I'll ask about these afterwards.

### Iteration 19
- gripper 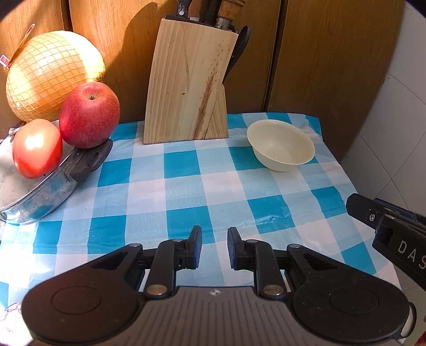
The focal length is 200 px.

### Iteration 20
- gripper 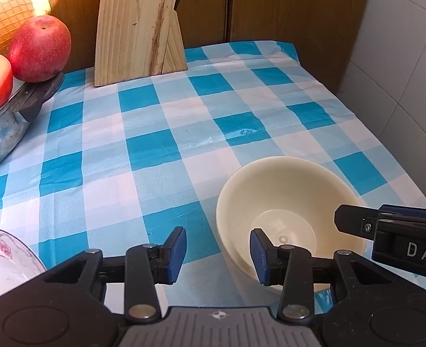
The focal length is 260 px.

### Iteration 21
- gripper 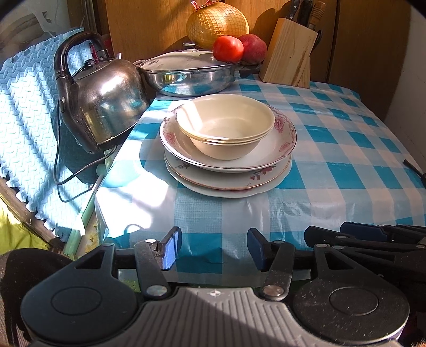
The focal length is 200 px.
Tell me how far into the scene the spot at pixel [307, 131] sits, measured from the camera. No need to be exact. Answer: 34 centimetres
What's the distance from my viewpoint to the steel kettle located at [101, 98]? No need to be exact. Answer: 34 centimetres
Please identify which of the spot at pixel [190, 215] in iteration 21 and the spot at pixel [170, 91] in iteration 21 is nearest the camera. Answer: The spot at pixel [190, 215] in iteration 21
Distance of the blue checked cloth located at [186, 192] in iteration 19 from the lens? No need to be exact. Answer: 28 centimetres
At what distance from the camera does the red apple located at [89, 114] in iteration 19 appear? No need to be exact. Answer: 18 centimetres
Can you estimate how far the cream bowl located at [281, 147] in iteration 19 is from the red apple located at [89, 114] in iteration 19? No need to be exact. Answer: 31 centimetres
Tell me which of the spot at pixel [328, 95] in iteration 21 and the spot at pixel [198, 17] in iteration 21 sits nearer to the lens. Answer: The spot at pixel [198, 17] in iteration 21
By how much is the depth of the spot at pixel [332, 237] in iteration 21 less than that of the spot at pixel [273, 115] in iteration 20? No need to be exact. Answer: 21 centimetres
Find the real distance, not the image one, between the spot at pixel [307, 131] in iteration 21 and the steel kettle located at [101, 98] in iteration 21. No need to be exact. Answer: 42 centimetres
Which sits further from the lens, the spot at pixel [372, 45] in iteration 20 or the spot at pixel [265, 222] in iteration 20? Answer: The spot at pixel [372, 45] in iteration 20
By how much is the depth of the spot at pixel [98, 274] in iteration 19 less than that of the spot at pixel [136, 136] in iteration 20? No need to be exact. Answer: 25 centimetres
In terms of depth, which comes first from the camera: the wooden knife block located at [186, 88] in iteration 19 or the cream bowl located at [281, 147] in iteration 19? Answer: The wooden knife block
